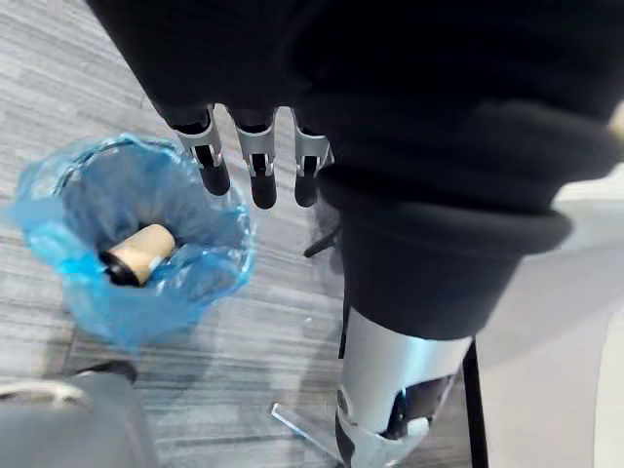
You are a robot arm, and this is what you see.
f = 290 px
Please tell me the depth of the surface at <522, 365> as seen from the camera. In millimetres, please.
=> ~907mm
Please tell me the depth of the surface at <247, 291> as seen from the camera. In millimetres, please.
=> ~683mm
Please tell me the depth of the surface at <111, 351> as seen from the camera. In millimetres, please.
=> ~528mm
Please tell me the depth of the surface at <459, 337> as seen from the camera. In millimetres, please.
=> ~68mm
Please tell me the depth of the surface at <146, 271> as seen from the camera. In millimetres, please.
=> ~512mm
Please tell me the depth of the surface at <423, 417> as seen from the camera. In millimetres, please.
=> ~80mm
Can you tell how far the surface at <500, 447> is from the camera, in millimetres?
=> ~862mm
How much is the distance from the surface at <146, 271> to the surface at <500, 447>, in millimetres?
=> ~1050mm
